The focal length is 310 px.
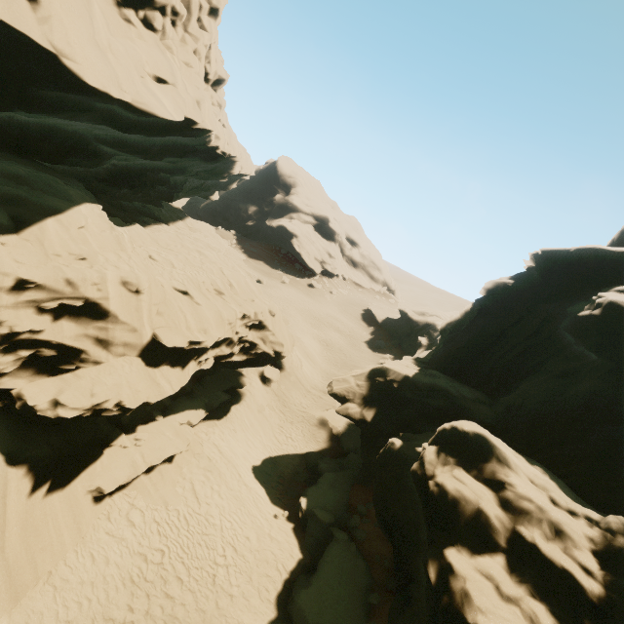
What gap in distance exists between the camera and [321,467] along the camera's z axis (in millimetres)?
18281

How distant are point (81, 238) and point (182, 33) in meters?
9.83

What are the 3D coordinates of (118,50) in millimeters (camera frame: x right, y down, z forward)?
(-5854, -7919, 9438)

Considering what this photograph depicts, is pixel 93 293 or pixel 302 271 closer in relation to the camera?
pixel 93 293

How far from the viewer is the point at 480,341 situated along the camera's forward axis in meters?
19.7

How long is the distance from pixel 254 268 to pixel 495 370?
42055 mm

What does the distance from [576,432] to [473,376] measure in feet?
23.5

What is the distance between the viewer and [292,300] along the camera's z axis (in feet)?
150

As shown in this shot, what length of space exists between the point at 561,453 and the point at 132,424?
17870 mm

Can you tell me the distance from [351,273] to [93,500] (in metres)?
61.2

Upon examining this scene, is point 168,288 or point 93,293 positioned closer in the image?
point 93,293

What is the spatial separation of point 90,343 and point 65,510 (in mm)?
5474

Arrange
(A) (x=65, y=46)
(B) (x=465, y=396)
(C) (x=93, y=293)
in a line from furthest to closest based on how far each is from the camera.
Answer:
(B) (x=465, y=396)
(C) (x=93, y=293)
(A) (x=65, y=46)

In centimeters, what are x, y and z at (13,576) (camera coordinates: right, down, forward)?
(-819, 726, 855)

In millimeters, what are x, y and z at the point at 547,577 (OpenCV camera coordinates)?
(5772, 6513, 7648)

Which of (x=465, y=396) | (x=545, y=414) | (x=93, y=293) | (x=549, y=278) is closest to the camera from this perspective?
(x=93, y=293)

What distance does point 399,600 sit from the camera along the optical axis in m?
10.0

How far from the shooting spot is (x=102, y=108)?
31.1ft

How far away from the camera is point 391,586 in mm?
12133

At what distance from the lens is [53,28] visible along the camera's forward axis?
7215 mm

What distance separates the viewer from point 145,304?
12.5 meters

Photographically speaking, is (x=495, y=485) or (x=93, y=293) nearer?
(x=495, y=485)

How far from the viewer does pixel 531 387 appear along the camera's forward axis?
1452 cm
